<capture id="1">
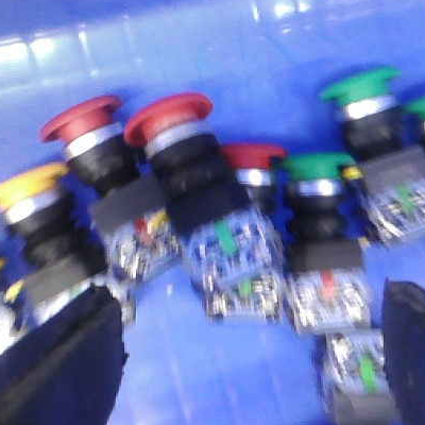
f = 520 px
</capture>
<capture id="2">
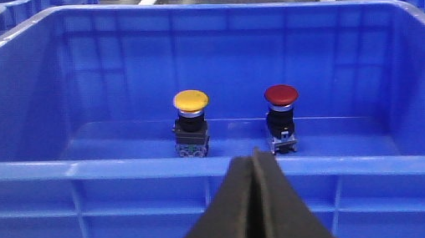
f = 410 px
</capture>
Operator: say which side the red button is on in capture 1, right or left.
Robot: left
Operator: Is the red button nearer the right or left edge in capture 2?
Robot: right
